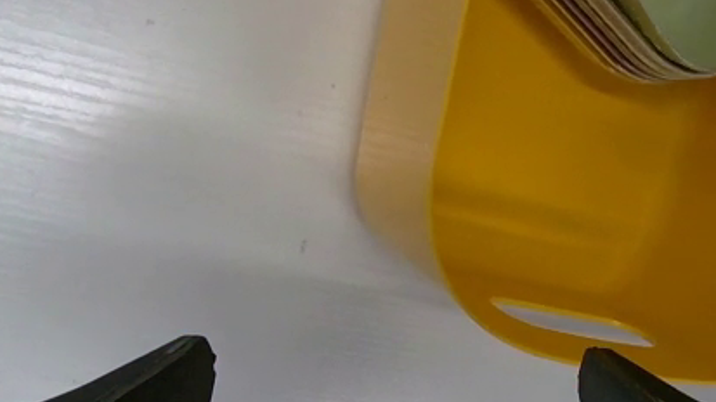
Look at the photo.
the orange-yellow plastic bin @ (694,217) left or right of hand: right
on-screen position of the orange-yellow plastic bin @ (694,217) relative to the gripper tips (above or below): above
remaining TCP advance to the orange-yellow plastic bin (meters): 0.174
